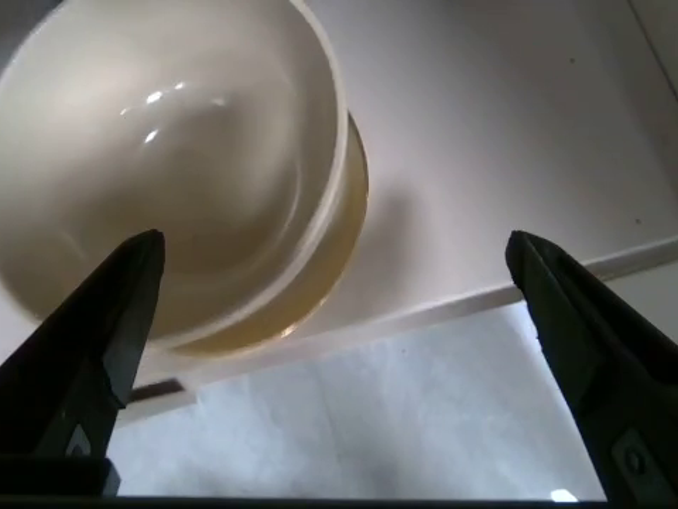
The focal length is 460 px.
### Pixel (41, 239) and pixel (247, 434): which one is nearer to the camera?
pixel (41, 239)

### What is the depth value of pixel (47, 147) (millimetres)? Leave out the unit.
187

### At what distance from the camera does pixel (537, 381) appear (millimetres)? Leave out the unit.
562

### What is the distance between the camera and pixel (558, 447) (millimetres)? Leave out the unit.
545

